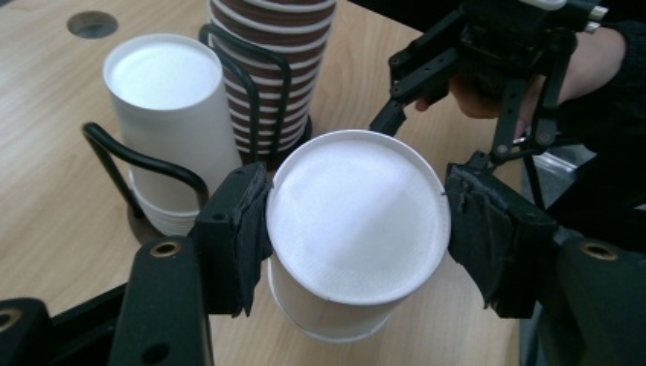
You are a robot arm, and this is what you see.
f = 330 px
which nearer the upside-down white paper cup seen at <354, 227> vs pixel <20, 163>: the upside-down white paper cup seen at <354, 227>
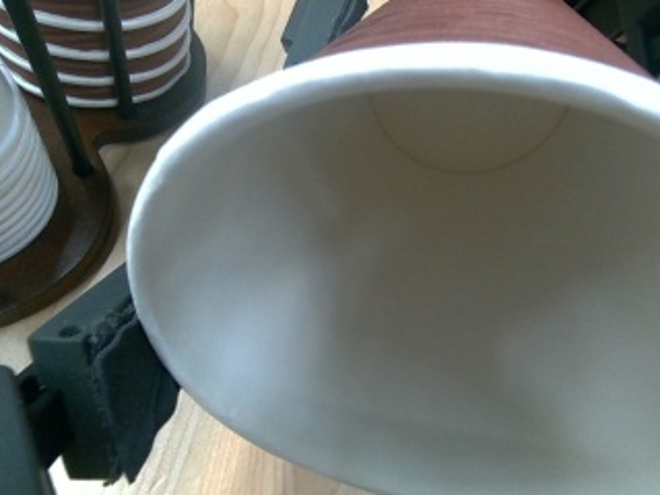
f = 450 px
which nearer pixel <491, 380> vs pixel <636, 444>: pixel <636, 444>
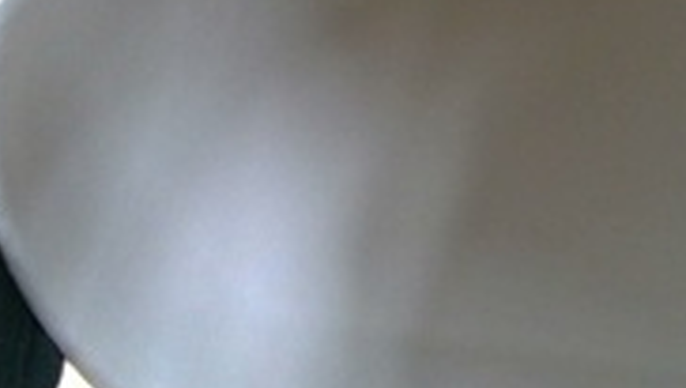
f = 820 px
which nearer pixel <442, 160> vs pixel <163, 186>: pixel <163, 186>
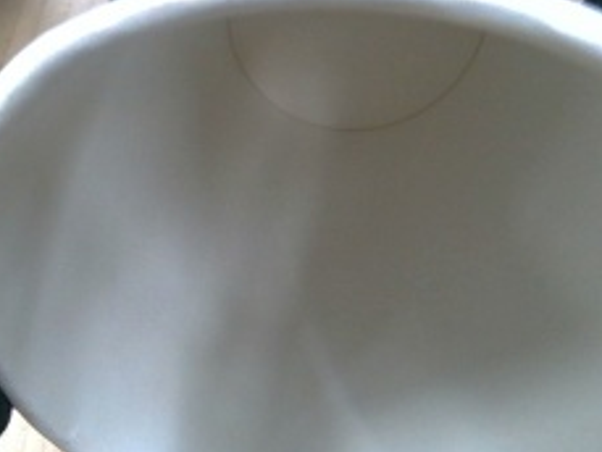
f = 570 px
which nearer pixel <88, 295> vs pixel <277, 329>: pixel <88, 295>
